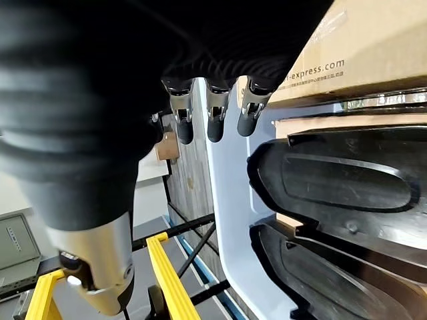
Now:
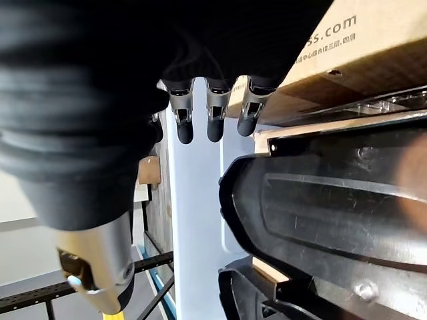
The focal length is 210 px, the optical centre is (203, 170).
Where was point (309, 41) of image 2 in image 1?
[315, 70]
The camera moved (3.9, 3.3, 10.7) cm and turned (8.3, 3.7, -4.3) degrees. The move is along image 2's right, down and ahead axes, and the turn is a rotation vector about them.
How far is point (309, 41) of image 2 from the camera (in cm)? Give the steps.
In image 1: (315, 70)
Lens distortion: small
With the camera's turn undone = (315, 70) rotated by (-8.3, -3.7, 4.3) degrees = (298, 115)
Disparity in y = 115 - 41 = 74 px
Pixels from centre = 115 - 170 = -55 px
Depth = (focal length * move down - pixels from centre * move ahead) / disparity = (210 * 3.3 - (-55) * 10.7) / 74 = (693 - (-588.5)) / 74 = 1281.5 / 74 = 17.3 cm
